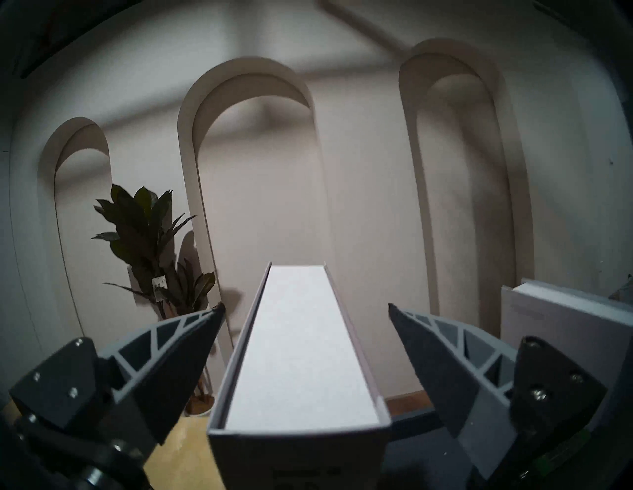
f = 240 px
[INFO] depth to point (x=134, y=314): 1.58 m
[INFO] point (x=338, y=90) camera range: 1.28 m
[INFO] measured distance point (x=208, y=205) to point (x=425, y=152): 1.45 m
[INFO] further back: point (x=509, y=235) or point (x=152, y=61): Point (x=509, y=235)
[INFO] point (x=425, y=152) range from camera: 1.50 m
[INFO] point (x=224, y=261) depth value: 1.56 m
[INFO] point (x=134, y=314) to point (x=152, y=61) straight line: 1.71 m
